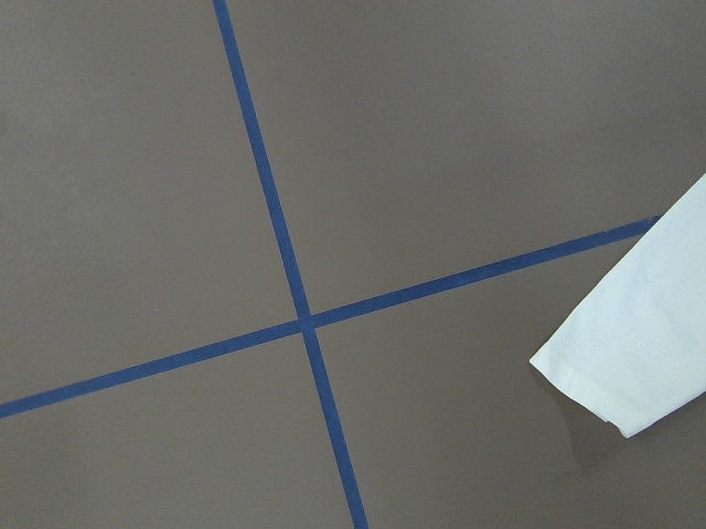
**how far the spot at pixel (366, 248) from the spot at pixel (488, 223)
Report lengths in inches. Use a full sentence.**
Measured in 3D, the distance from the spot at pixel (366, 248) to the spot at pixel (488, 223) is 3.7 in.

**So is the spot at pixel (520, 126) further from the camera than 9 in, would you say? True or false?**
true

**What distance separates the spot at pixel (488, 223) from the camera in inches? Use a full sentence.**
From the look of it, the spot at pixel (488, 223) is 15.2 in from the camera.

